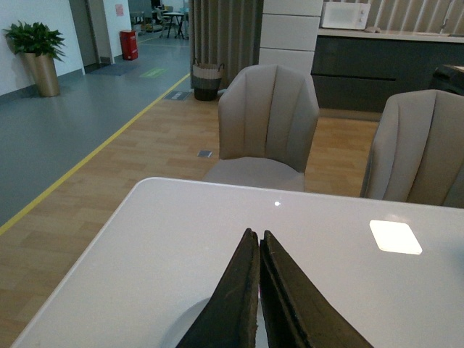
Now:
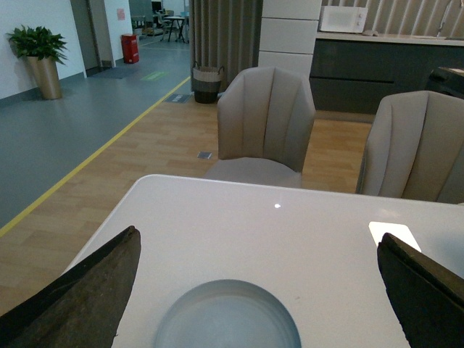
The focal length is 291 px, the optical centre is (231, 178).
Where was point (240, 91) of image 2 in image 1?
[241, 90]
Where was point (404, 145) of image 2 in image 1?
[411, 146]
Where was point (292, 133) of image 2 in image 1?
[295, 133]
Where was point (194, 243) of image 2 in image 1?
[196, 251]
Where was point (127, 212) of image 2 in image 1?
[126, 218]
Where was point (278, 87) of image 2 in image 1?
[281, 85]
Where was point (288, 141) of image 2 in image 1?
[290, 141]
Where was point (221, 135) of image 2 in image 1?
[222, 135]
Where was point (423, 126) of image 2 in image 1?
[431, 126]
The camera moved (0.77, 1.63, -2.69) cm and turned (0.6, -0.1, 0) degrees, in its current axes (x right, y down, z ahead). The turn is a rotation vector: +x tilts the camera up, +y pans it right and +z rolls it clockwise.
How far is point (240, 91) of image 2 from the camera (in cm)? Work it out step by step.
Match in image 1: (241, 90)
Lens distortion: small
With the camera's turn undone = (241, 90) rotated by (-0.6, 0.1, 0) degrees = (241, 93)
Shift in y = 93 - 91 = 2 px, too small to triangulate
Estimated depth ~ 112.5 cm
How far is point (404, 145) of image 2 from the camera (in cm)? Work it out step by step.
Match in image 1: (411, 146)
Lens distortion: small
With the camera's turn undone = (411, 146) rotated by (-0.6, 0.1, 0) degrees = (412, 149)
Shift in x = 412 - 404 = 8 px, too small to triangulate
Estimated depth ~ 96.1 cm
